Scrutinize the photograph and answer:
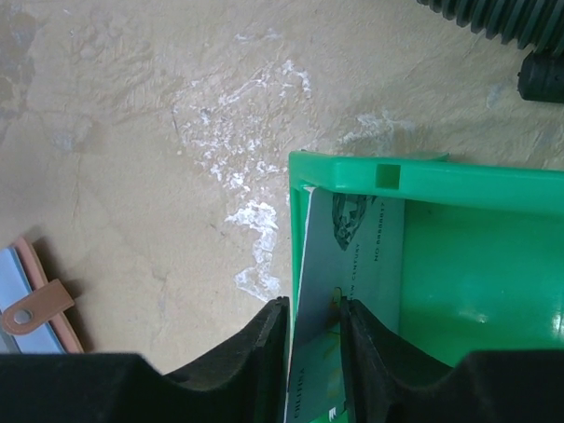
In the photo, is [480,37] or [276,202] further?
[276,202]

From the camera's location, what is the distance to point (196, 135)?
0.780 ft

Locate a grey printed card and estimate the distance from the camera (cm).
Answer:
[356,239], 14.2 cm

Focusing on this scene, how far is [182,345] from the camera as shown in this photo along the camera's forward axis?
0.899ft

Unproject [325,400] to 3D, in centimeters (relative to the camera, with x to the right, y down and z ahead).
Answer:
(1.6, 6.7, 14.2)

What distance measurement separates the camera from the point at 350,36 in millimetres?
186

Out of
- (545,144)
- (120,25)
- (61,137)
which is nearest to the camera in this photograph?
(545,144)

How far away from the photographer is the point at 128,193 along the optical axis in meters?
0.272

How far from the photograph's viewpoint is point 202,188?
0.242 m

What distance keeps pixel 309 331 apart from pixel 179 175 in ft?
0.502

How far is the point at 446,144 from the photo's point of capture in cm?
17.4

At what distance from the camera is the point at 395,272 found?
17.9 centimetres

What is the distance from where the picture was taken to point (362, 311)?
4.71 inches

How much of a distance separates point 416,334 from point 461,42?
5.31 inches

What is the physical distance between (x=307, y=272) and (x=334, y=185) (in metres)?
0.027

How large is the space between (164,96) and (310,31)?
98 millimetres

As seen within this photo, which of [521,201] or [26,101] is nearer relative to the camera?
[521,201]

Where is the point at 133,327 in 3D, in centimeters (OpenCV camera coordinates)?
(-10.4, 8.2, 29.4)
